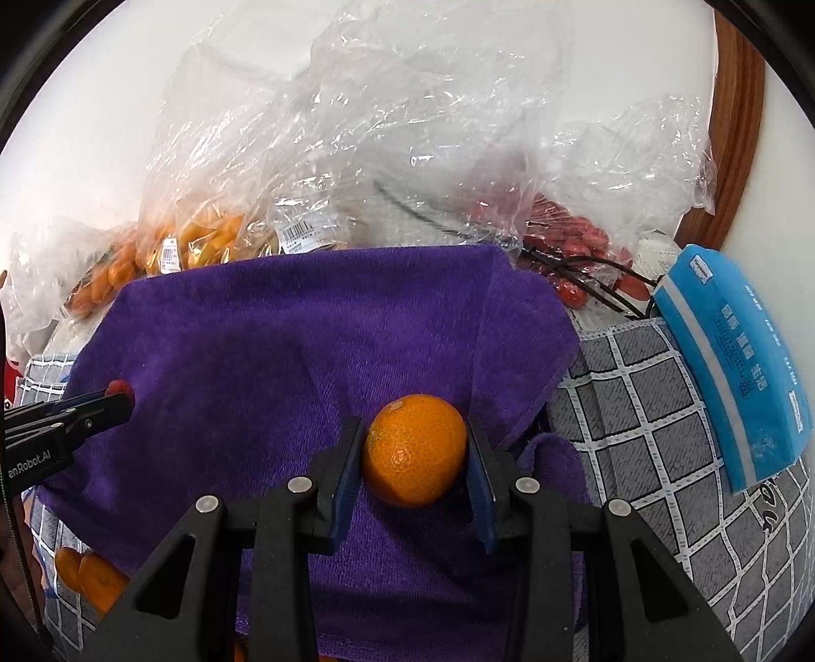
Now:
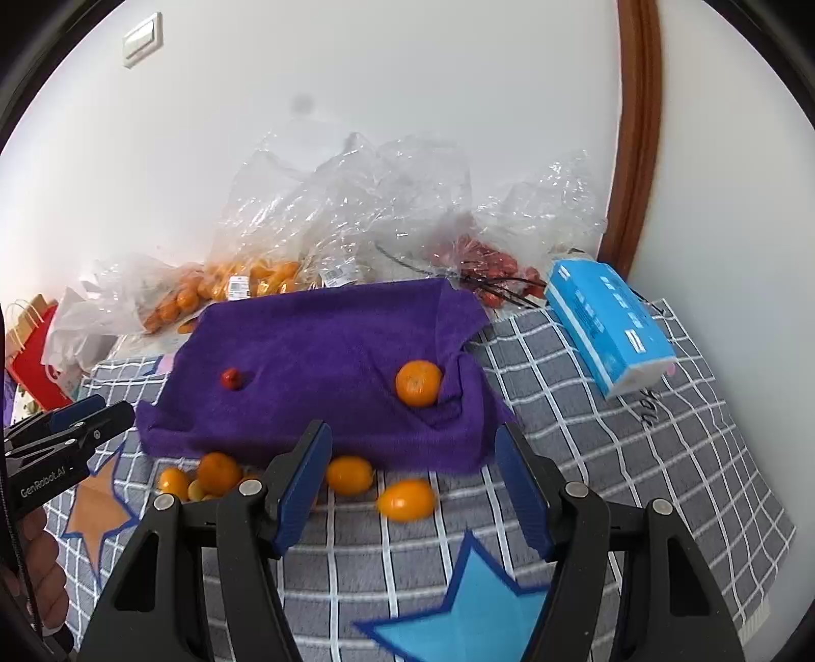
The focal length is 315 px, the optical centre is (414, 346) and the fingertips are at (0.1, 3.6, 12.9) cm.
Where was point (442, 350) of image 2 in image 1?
[494, 403]
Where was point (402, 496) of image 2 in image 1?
out of view
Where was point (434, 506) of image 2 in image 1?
out of view
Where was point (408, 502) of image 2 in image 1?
out of view
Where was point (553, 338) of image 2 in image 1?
[675, 383]
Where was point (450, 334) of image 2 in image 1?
[512, 372]
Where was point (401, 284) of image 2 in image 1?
[414, 253]
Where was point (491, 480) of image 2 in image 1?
out of view
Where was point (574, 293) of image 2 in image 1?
[719, 309]
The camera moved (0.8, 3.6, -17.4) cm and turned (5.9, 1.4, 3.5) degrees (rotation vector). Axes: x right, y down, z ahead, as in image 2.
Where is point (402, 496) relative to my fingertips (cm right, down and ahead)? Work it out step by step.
In image 1: out of view, so can't triangulate
Estimated depth ≈ 20.4 cm
Right of the camera ≈ -0.9 cm
Down from the camera ≈ 10.6 cm
Offset = (right, down, depth) − fingertips = (-0.9, 10.6, 20.4) − (0.1, 3.6, 12.9) = (-1.0, 7.0, 7.5) cm
Would closing now pinch that exact spot? no
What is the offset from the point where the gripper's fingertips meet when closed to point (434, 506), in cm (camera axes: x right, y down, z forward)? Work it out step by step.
In image 1: out of view, so can't triangulate
Estimated depth ≈ 20.7 cm
Right of the camera ≈ 1.5 cm
Down from the camera ≈ 11.6 cm
Offset = (right, down, depth) − fingertips = (1.5, 11.6, 20.7) − (0.1, 3.6, 12.9) = (1.4, 8.0, 7.8) cm
Would closing now pinch that exact spot? no
